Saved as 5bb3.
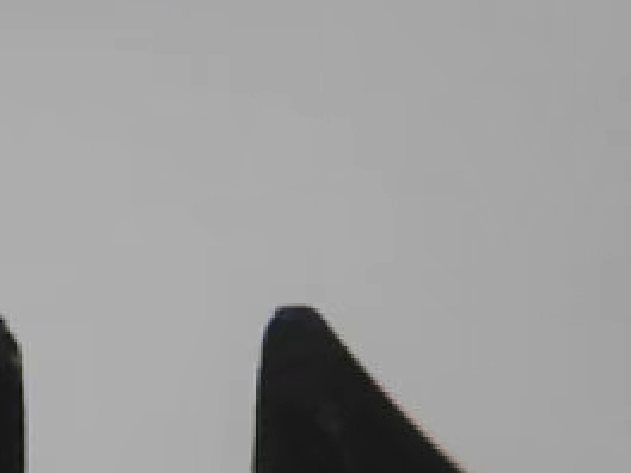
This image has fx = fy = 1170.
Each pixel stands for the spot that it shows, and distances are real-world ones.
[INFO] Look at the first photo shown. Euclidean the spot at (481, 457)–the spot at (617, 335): 6.7 centimetres
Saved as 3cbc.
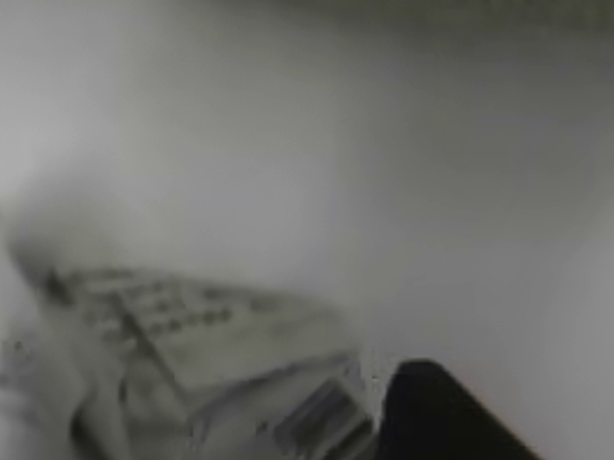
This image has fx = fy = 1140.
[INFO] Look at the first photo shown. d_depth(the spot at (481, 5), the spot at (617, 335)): 7.9 centimetres
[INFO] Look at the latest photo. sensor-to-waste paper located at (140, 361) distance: 15.2 centimetres
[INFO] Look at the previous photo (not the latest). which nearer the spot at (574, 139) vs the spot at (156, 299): the spot at (156, 299)
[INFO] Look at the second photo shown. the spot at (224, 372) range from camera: 15.3 centimetres
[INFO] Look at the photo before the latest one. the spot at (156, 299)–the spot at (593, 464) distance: 14.6 centimetres
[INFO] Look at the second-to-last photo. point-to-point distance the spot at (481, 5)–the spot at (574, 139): 7.3 centimetres
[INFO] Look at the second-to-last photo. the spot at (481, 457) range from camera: 37.8 centimetres
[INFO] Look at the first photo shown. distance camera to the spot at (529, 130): 45.4 centimetres
